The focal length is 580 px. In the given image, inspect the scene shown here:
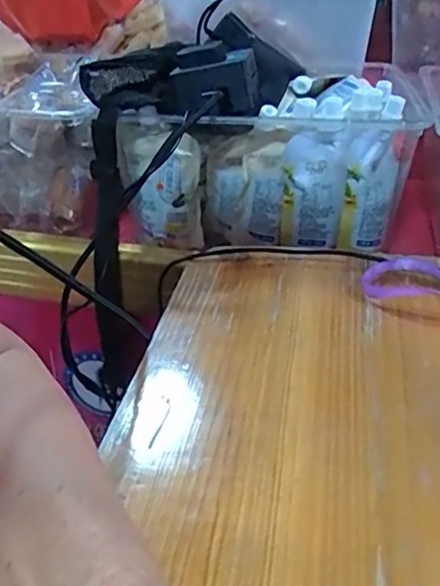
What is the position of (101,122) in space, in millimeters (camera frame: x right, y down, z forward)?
(-105, -151, 505)

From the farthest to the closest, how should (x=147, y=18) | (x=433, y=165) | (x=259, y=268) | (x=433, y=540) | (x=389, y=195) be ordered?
(x=147, y=18)
(x=433, y=165)
(x=389, y=195)
(x=259, y=268)
(x=433, y=540)

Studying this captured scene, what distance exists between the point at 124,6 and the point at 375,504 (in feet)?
2.570

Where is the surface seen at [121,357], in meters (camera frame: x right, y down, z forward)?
(-0.100, 0.065, 0.598)

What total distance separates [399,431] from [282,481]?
0.071m

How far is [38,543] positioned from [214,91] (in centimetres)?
41.2

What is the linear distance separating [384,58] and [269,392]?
569mm

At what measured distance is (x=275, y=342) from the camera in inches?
14.87

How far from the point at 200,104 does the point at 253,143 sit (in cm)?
6.1

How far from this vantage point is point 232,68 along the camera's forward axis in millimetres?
521

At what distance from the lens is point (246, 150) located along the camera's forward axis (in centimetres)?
54.0

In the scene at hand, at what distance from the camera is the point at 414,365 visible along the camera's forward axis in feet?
1.159

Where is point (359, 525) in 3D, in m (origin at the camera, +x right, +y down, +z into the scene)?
(0.062, 0.103, 0.268)

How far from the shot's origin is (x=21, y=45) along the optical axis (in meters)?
0.811

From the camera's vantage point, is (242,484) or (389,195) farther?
(389,195)

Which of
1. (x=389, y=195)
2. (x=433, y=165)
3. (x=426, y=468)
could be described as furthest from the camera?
(x=433, y=165)

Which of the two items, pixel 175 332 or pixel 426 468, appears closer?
pixel 426 468

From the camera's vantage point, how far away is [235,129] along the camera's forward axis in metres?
0.532

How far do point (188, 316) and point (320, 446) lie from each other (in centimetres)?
14.6

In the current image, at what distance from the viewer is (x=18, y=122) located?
551mm

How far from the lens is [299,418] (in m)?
0.322

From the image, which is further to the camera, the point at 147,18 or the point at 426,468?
the point at 147,18

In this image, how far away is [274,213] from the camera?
55.7 cm
